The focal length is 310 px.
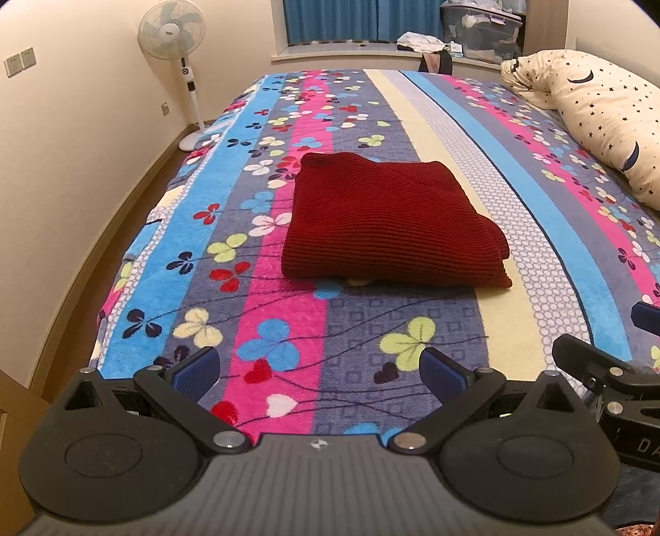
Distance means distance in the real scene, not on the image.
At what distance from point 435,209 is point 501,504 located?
1.345 feet

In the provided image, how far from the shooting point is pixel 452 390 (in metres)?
0.103

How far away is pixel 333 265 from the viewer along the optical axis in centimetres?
39.6

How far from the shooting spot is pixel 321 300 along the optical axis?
1.337ft

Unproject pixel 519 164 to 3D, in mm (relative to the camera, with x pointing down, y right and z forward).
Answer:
(-301, 536, 666)

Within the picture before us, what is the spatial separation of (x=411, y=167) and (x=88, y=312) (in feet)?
4.371

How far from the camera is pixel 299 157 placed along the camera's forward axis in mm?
695

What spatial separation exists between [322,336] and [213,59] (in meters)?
2.158

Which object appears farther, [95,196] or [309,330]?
[95,196]

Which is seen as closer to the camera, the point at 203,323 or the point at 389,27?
the point at 203,323

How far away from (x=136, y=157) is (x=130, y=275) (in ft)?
4.789

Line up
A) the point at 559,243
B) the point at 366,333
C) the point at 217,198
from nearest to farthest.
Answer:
the point at 366,333 → the point at 559,243 → the point at 217,198

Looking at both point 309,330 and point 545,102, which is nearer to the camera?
point 309,330

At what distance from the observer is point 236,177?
2.115 feet

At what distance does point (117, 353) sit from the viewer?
0.362 meters

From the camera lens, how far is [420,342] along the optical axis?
358mm

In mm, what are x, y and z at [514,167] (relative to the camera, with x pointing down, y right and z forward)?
(-285, 506, 651)

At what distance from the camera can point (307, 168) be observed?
0.493 metres

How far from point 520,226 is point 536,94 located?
49.53 inches

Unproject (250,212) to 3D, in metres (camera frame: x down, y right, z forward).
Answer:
(-0.119, -0.131, 0.553)

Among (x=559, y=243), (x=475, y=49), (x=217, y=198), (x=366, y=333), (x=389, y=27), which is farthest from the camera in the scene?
(x=389, y=27)

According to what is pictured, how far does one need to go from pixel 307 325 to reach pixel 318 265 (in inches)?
3.11

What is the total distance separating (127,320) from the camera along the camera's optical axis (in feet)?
1.307
